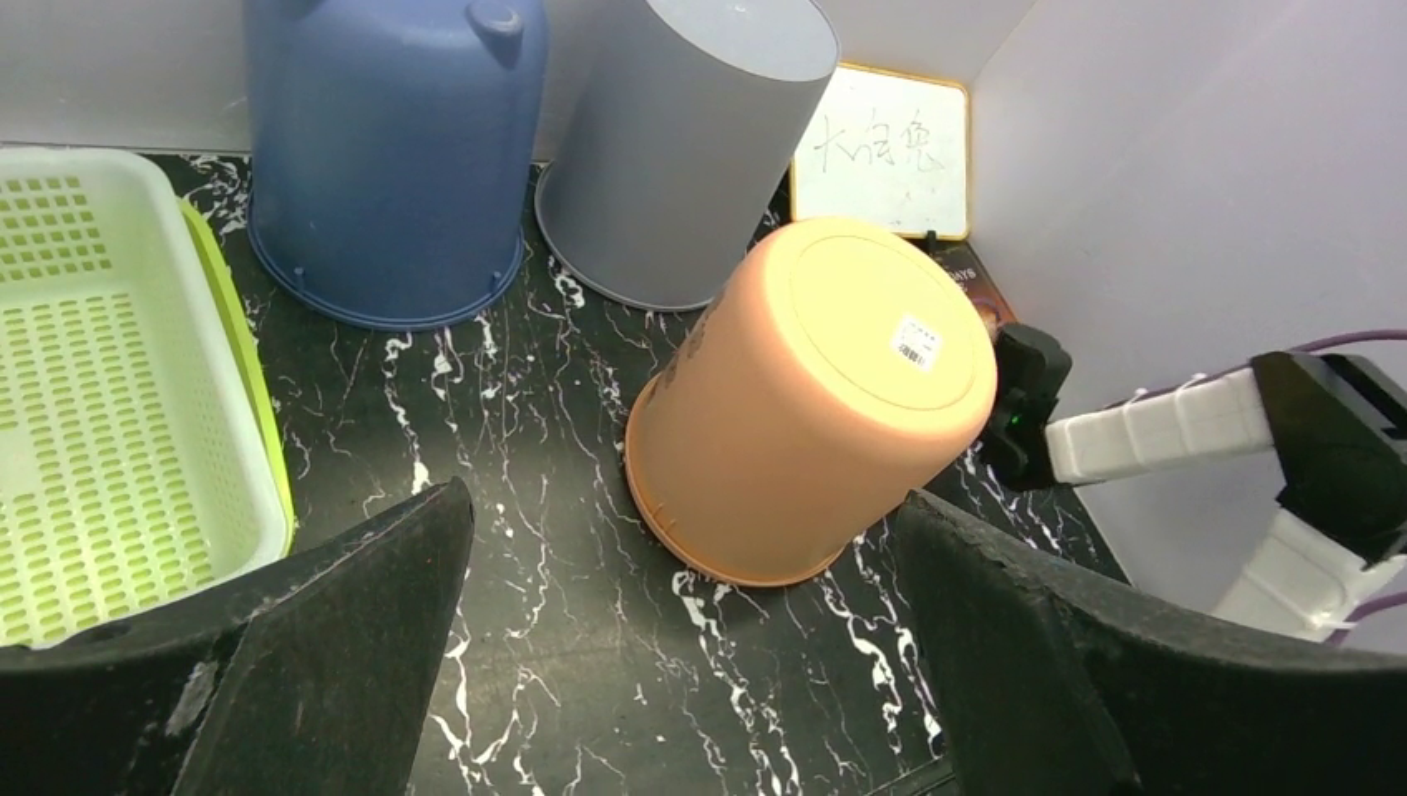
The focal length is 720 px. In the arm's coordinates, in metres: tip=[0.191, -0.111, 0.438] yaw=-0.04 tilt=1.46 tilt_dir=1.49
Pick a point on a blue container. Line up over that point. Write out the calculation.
Blue container: at (394, 83)
Where the gripper would land: (448, 752)
Error right in the image ≈ -0.126 m
Error up in the image ≈ 0.354 m
Image right, in the arm's axes = (cos(yaw), sin(yaw)) = (cos(-0.04), sin(-0.04)) = (0.999, -0.040)
Image up, in the arm's axes = (-sin(yaw), cos(yaw)) = (0.040, 0.999)
Move = error right × image right + error up × image up = -0.126 × (0.999, -0.040) + 0.354 × (0.040, 0.999) = (-0.112, 0.359) m
New position = tip + move = (0.191, -0.111) + (-0.112, 0.359) = (0.079, 0.248) m
Length of the move = √((-0.112)² + 0.359²) = 0.376 m
Lined up already (within 0.02 m)? 0.376 ≥ 0.02, so no
